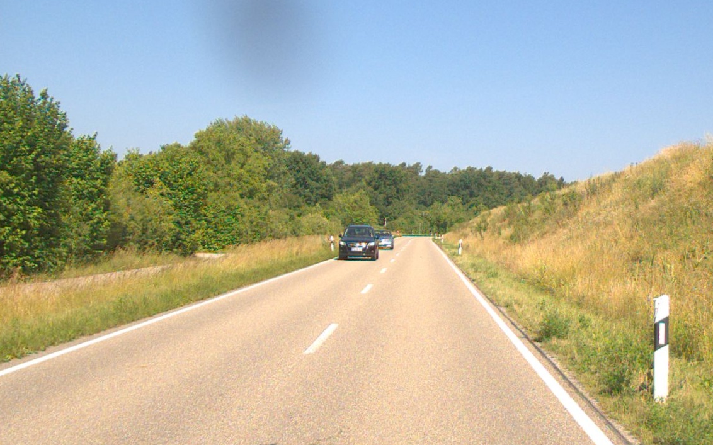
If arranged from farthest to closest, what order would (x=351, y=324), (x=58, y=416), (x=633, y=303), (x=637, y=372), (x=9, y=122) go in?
(x=9, y=122), (x=633, y=303), (x=351, y=324), (x=637, y=372), (x=58, y=416)

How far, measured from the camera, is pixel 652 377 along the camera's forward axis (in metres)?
8.99

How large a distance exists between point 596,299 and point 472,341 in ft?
23.9

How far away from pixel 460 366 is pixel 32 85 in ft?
84.4

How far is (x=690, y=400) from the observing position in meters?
8.60

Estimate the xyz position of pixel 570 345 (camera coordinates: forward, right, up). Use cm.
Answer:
(1282, 274, -150)

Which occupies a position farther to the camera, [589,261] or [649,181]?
[649,181]

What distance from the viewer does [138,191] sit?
161 ft

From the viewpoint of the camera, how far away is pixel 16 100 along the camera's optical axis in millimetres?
32970

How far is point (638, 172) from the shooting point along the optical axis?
138 feet

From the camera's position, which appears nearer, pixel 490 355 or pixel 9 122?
pixel 490 355

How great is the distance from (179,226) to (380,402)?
152 ft

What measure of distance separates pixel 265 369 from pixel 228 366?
0.53 metres

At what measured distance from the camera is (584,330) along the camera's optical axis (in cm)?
1412

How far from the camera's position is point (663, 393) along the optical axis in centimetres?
865

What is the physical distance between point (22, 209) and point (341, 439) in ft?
87.6

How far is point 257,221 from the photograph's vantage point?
7815 cm

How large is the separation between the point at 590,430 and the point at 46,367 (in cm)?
598

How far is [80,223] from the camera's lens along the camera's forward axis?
3879 cm

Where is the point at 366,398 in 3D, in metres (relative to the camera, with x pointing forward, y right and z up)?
(9.23, 0.09, -1.51)

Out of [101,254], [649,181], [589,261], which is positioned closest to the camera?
[589,261]

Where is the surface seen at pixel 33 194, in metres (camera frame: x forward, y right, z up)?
(33.29, -10.20, 0.84)
